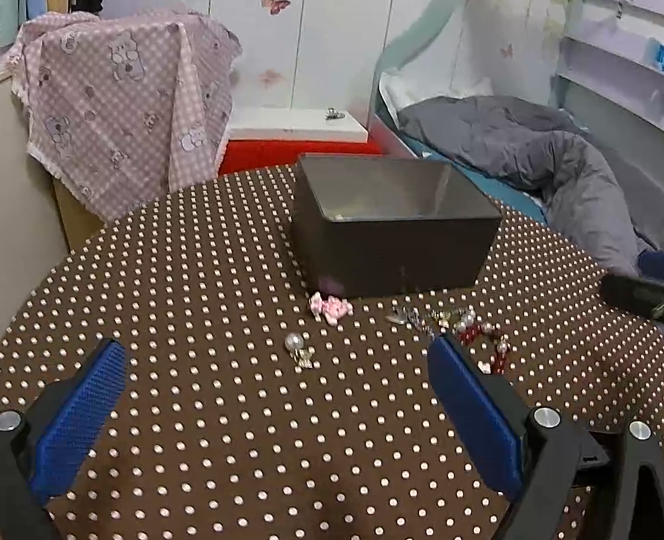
- nearer the camera, the round brown dotted table at [212, 471] or the pink checked cloth at [126, 97]: The round brown dotted table.
- shallower of the spot at [173, 352] and the spot at [271, 258]: The spot at [173, 352].
- closer one (the pearl earring at [298, 348], the grey duvet at [555, 165]): The pearl earring.
- the dark grey open box at [390, 234] rearward offset from the spot at [290, 429]: 2.1 in.
- the spot at [194, 327]/the spot at [596, 108] farther from lens: The spot at [596, 108].
- depth of the spot at [362, 61]: 61.2 in.
